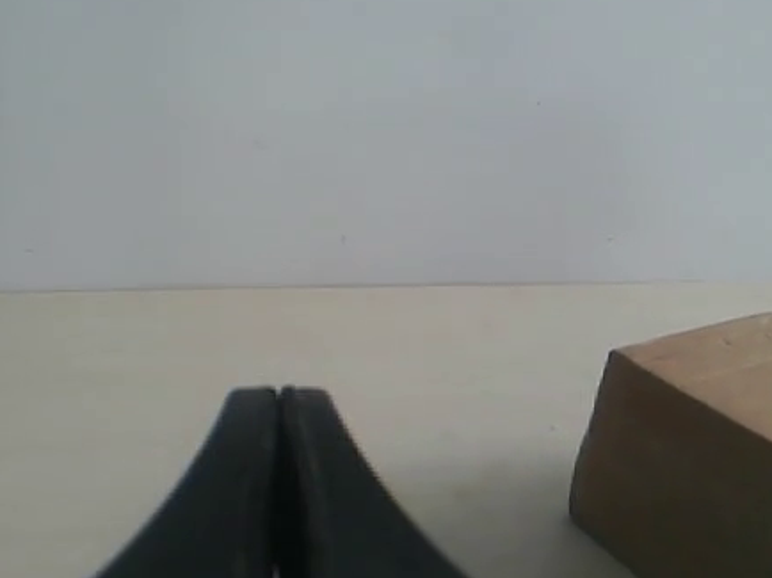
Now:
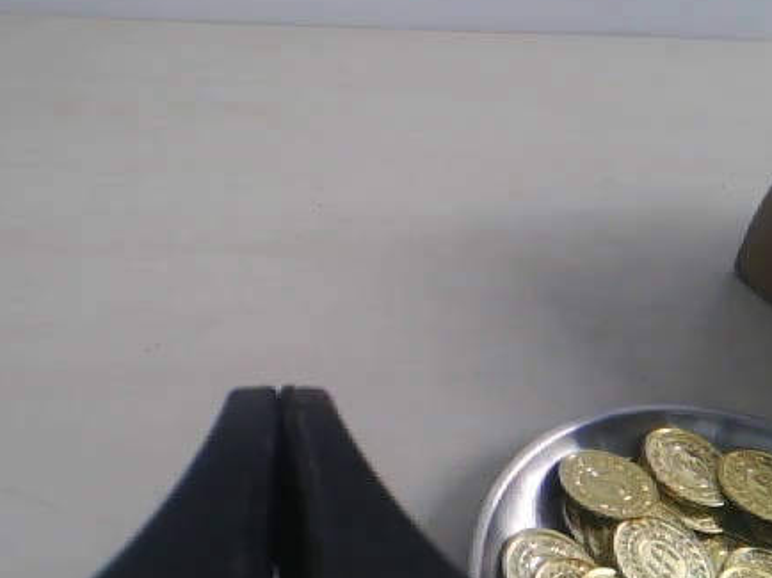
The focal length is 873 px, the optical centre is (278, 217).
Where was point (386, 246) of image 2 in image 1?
hidden
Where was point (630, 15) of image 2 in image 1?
[459, 267]
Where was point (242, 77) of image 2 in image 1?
[105, 345]
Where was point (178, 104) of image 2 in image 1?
[40, 378]
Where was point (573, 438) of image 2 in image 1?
out of view
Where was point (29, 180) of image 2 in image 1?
out of view
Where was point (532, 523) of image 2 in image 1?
out of view
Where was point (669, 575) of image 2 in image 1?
out of view
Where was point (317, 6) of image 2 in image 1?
[177, 271]
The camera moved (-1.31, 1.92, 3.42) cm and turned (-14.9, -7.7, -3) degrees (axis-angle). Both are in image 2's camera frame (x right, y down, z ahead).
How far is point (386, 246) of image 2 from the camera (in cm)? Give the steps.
Match in image 1: hidden, so can't triangulate
Estimated depth ≈ 45.4 cm
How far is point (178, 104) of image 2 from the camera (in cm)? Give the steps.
Match in image 1: (40, 378)
Lens distortion: small
With the camera's turn undone = (40, 378) rotated by (14.9, 7.7, 3) degrees = (163, 138)
Parallax in y = 138 - 104 = 34 px
Pixels from centre = 138 - 217 = -79 px
Depth = (focal length · move down - pixels from centre · move ahead) / parallax = (873 · 1.92 - (-79) · 3.42) / 34 = (1676.16 - (-270.18)) / 34 = 1946.34 / 34 = 57.2 cm
